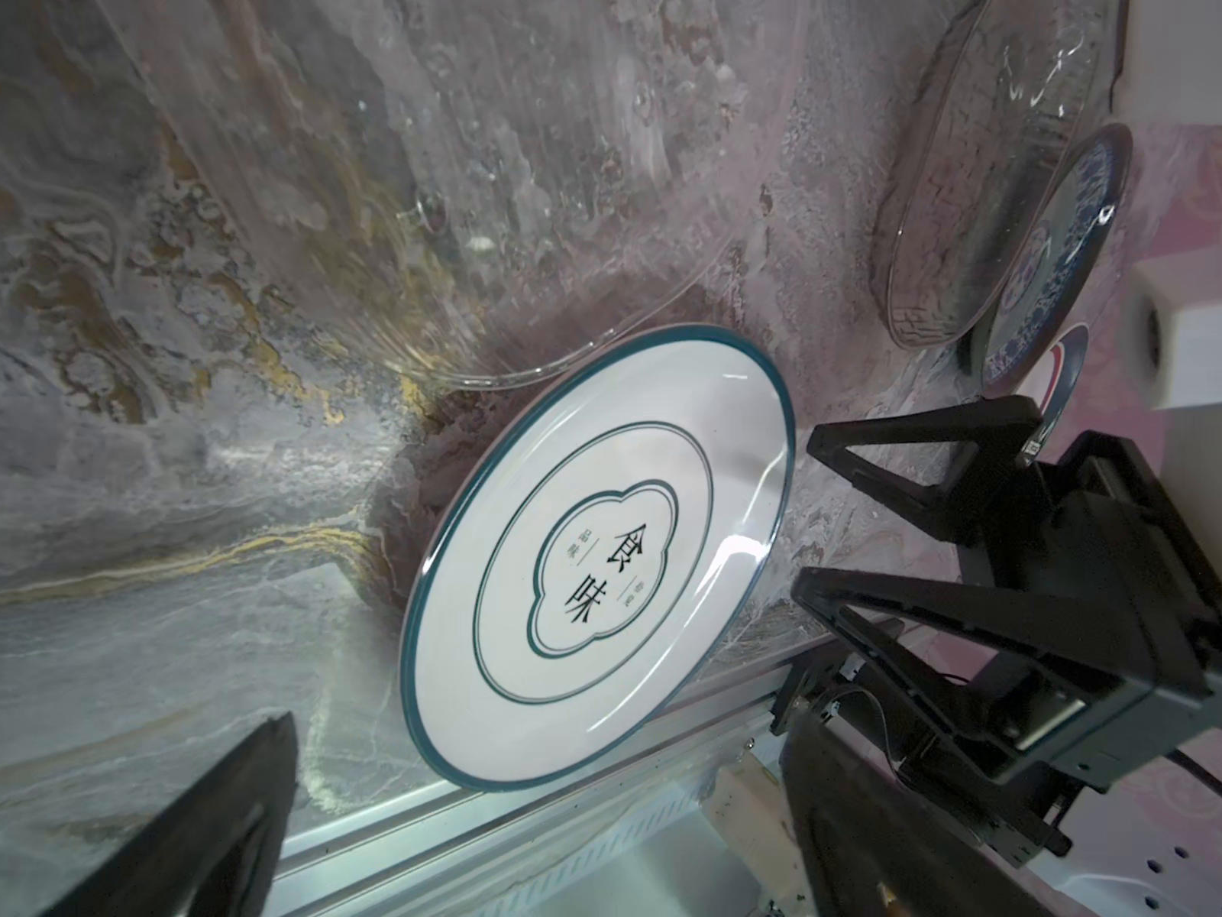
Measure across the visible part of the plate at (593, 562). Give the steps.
Actual span ≈ 17.0 cm
Opposite edges: (443, 775), (744, 339)
Span in the image = √((744 − 443)² + (775 − 339)²) = 530 px
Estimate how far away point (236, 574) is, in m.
0.126
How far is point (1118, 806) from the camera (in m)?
0.314
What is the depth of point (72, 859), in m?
0.132
